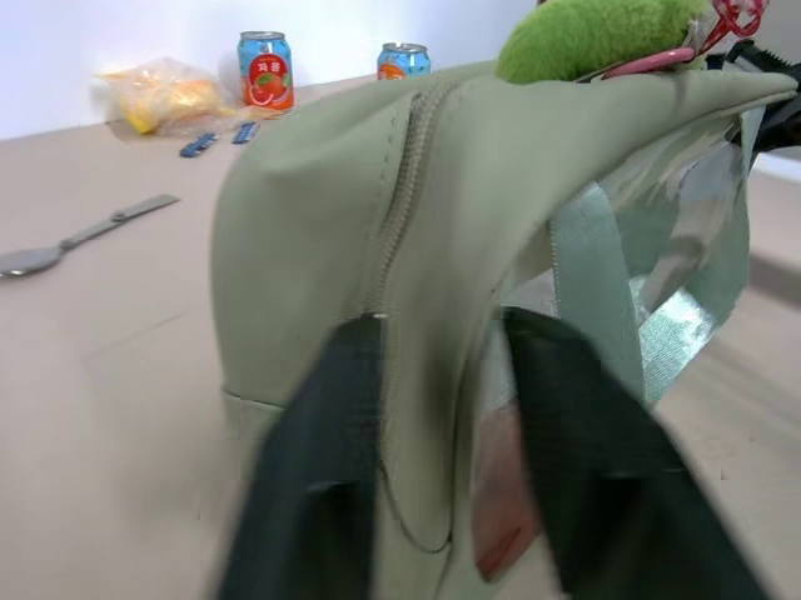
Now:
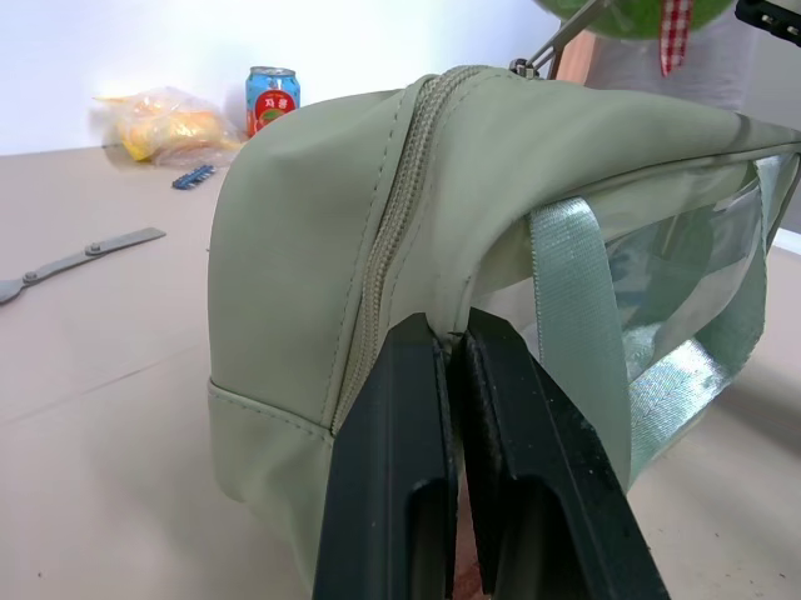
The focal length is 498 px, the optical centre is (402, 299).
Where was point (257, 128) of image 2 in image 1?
[252, 95]
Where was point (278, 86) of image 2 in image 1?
[269, 50]
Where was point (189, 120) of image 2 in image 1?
[188, 90]
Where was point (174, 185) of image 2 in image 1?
[181, 154]
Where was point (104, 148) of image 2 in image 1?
[107, 123]
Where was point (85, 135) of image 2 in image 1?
[88, 112]
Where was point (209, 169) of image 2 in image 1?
[212, 136]
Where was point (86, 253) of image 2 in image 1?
[112, 219]
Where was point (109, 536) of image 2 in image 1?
[173, 443]
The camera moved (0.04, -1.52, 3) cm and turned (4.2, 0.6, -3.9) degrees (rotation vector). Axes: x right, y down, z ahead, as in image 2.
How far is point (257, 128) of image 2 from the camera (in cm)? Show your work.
Same point in image 1: (252, 95)
Lens distortion: small
With the camera's turn undone = (252, 95) rotated by (-4.2, -0.6, 3.9) degrees = (263, 126)
Parallax in x = 263 - 257 = 6 px, too small to triangulate
Depth by eye ≈ 59.3 cm
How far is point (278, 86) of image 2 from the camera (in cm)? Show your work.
Same point in image 1: (269, 50)
Lens distortion: small
With the camera's turn undone = (269, 50) rotated by (-4.2, -0.6, 3.9) degrees = (283, 85)
Parallax in x = 283 - 278 = 5 px, too small to triangulate
Depth by eye ≈ 58.1 cm
